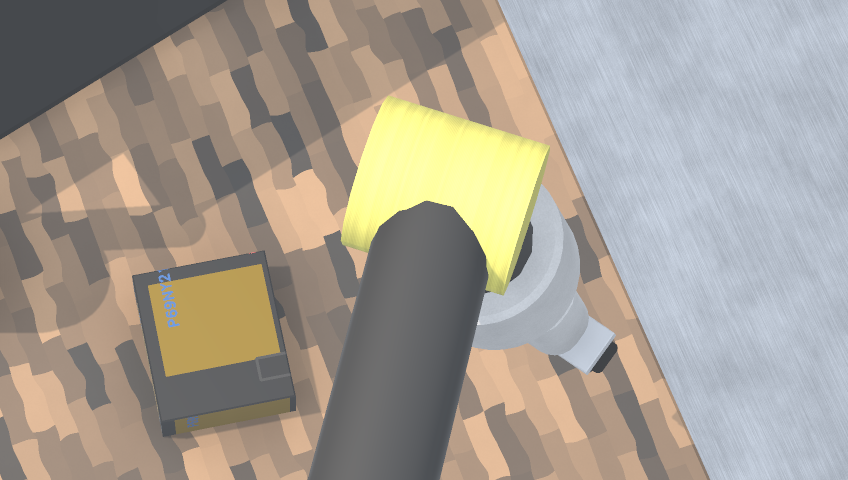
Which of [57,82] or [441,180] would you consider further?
[57,82]

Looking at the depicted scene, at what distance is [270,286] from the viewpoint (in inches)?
64.66

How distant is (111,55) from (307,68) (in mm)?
109

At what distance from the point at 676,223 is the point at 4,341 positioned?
0.896 metres

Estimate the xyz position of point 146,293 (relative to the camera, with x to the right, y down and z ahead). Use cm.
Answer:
(-14.8, 2.9, 163.8)

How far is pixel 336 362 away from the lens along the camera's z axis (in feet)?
5.436

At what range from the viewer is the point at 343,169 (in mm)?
1696

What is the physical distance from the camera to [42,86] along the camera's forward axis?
66.92 inches

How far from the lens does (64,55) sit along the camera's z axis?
1707 mm

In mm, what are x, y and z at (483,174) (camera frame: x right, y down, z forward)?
(24, -26, 1221)

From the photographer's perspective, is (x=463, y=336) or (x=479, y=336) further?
(x=479, y=336)

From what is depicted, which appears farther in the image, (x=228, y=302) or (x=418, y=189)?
(x=228, y=302)

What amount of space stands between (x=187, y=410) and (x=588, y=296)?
23.0 centimetres

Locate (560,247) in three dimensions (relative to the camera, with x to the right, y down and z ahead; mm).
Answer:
(58, 3, 1310)

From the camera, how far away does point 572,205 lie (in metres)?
1.694

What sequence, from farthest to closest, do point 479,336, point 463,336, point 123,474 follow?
point 123,474 > point 479,336 > point 463,336

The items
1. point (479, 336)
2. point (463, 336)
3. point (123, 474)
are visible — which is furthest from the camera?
point (123, 474)

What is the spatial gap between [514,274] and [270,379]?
346 millimetres

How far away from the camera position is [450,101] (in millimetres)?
1713

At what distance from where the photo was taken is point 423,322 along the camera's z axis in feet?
3.903

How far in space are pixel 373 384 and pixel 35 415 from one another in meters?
0.503

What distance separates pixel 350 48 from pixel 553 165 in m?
0.132

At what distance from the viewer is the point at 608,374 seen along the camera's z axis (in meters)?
1.661
